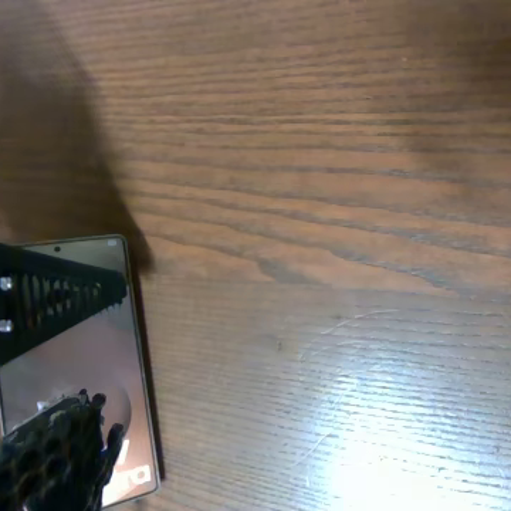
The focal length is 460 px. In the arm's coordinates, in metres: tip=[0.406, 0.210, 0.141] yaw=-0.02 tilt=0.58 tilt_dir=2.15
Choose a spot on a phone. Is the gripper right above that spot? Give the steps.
Phone: at (88, 359)
Where the gripper would land: (418, 335)
Gap right in the image ≈ -0.204 m
Gap up in the image ≈ -0.025 m
Image right, in the arm's axes = (cos(yaw), sin(yaw)) = (cos(-0.02), sin(-0.02)) = (1.000, -0.020)
Image up, in the arm's axes = (-sin(yaw), cos(yaw)) = (0.020, 1.000)
Move = gap right × image right + gap up × image up = -0.204 × (1.000, -0.020) + (-0.025) × (0.020, 1.000) = (-0.204, -0.021) m
Goal = tip + move = (0.406, 0.210) + (-0.204, -0.021) = (0.202, 0.189) m
Distance to move = √((-0.204)² + (-0.021)²) = 0.205 m
Lined up (within 0.02 m)? 0.205 ≥ 0.02, so no
